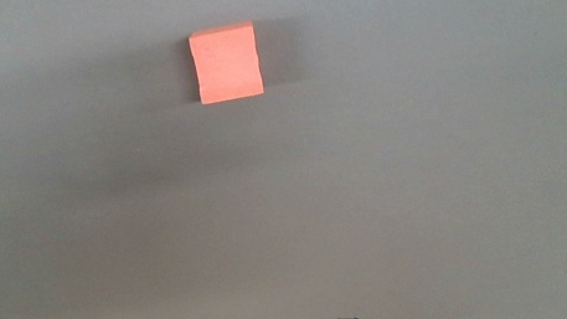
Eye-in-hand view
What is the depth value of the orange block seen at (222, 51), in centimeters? Maybe 44.5cm.
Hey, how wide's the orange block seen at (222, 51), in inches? I'd put it at 2.3in.
